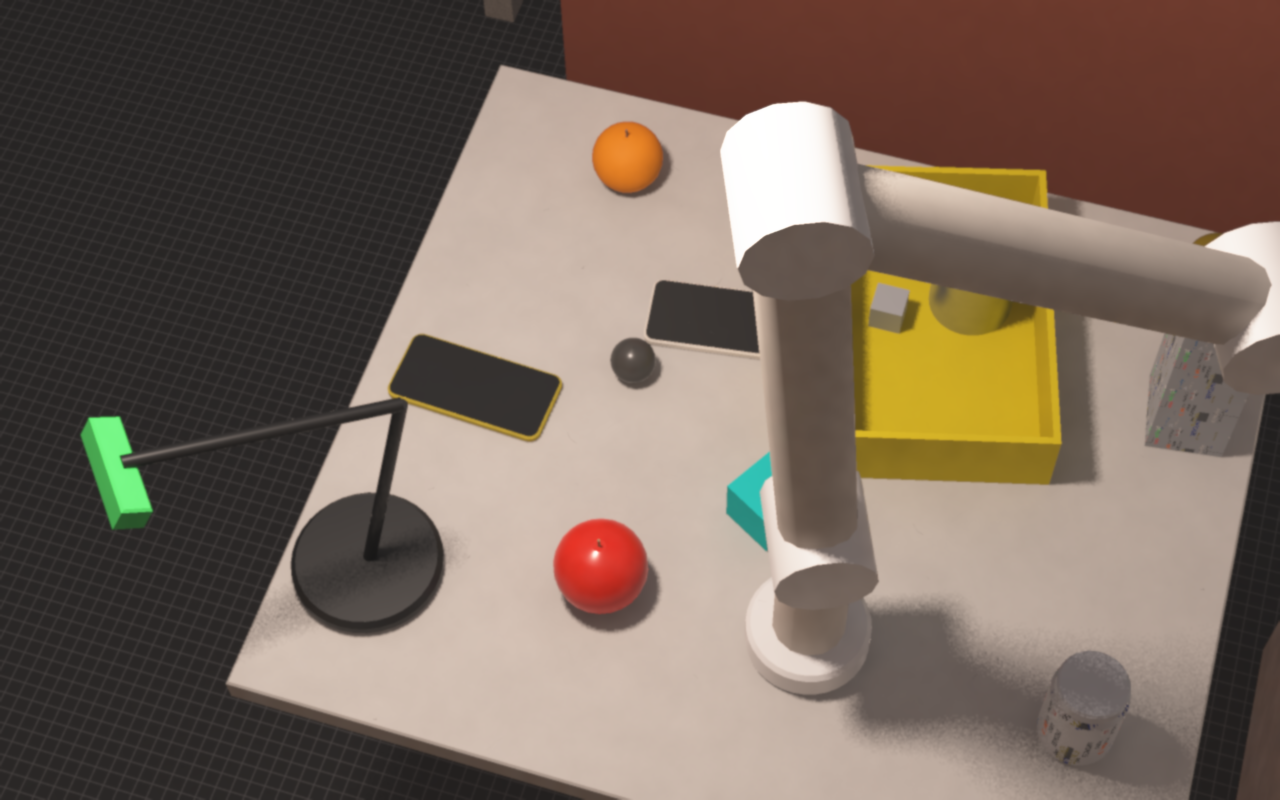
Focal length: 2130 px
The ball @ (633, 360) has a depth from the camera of 2.0 m.
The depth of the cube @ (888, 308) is 2.0 m.
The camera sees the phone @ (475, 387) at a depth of 2.0 m.
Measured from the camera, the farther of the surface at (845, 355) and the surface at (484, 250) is the surface at (484, 250).
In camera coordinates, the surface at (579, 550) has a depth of 1.8 m.
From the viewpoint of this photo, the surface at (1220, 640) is 2.8 m away.
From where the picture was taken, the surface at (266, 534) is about 2.9 m away.
